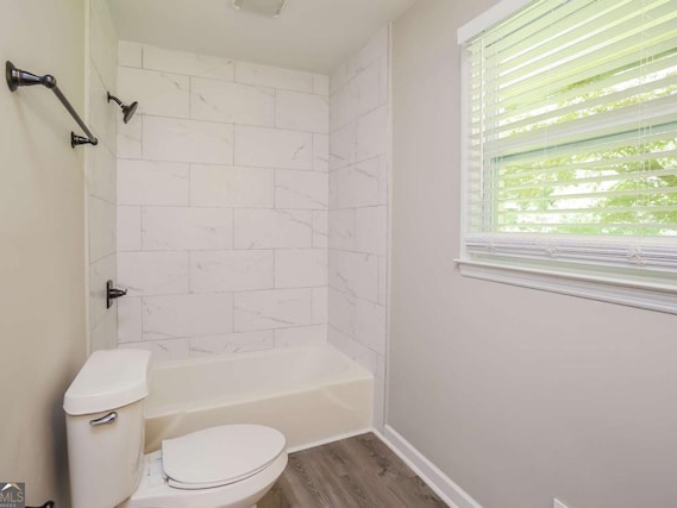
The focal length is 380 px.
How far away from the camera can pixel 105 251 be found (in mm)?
2017

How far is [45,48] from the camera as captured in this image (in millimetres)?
1148

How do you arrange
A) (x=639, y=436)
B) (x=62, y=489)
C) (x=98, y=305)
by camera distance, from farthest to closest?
1. (x=98, y=305)
2. (x=62, y=489)
3. (x=639, y=436)

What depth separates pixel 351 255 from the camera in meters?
2.65

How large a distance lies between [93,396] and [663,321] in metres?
1.64

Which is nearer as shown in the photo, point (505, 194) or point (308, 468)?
point (505, 194)

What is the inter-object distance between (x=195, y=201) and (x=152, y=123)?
56 centimetres

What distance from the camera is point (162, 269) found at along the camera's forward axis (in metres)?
2.52

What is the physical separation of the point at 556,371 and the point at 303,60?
244cm

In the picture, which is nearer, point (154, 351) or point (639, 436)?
point (639, 436)

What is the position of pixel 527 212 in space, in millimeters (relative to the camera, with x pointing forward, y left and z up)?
(1403, -694, 153)

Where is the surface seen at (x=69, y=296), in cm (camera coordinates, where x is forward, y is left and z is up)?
(137, 99, -16)

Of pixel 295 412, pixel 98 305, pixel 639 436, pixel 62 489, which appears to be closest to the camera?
pixel 639 436

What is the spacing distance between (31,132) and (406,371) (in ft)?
6.28

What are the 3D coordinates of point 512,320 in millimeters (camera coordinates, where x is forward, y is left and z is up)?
(1470, -668, -257)

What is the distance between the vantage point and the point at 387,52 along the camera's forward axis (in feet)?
7.26

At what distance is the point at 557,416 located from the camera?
4.29ft

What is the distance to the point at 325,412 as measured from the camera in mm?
2250

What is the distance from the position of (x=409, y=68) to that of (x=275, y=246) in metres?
1.51

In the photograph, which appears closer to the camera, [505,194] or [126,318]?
[505,194]

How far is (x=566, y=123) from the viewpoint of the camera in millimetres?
1272

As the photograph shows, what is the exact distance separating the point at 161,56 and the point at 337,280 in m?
1.93

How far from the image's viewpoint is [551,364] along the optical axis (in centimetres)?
132
